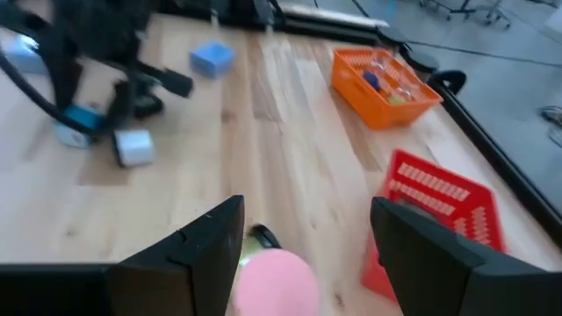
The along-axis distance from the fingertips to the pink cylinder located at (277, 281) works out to 0.019m.
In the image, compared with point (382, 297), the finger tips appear higher.
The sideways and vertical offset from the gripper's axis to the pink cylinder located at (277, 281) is 0.013m left and 0.054m down.
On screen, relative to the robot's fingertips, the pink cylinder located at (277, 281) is lower.
